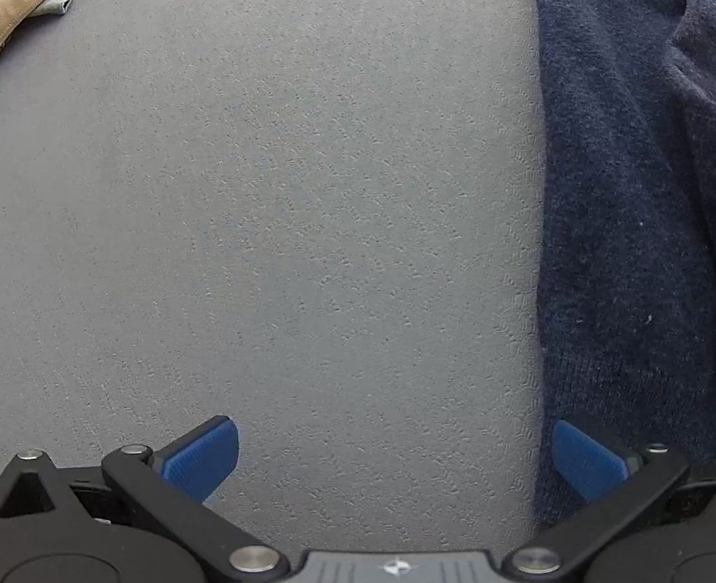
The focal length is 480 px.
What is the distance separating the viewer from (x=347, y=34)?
21.6cm

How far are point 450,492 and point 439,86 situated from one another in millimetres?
171

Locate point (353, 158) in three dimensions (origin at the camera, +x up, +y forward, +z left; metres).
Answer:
(0.055, 0.194, 0.002)

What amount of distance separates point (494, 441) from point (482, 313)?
0.153 feet

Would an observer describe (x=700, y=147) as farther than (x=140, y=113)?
No

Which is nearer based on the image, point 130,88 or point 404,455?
point 404,455

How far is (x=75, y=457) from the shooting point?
16.4 centimetres

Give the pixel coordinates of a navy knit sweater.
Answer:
[640,200]

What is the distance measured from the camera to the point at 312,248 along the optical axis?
183 millimetres

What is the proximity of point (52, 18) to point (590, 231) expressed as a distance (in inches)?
14.06

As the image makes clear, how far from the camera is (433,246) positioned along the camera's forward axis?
0.181 m

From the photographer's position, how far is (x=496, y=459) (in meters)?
0.157

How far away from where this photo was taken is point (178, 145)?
0.660 feet

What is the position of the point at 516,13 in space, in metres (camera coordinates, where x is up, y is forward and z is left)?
(0.153, 0.220, -0.083)

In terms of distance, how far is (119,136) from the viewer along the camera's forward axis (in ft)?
0.675

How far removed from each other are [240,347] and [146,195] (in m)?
0.083

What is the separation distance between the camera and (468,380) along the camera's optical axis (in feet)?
0.542
